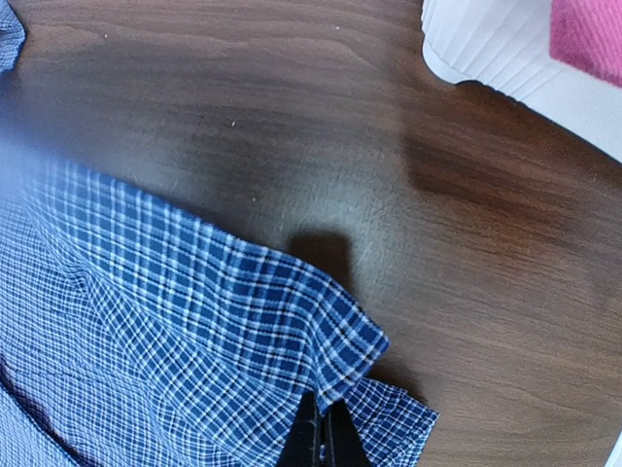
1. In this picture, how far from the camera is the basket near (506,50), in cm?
12 cm from the camera.
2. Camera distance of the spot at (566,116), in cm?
14 cm or so.
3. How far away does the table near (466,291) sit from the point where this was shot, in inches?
About 7 in from the camera.
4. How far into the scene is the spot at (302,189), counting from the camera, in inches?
Around 7 in.
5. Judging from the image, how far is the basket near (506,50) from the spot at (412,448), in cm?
Close to 21 cm.
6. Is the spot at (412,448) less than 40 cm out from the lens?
yes
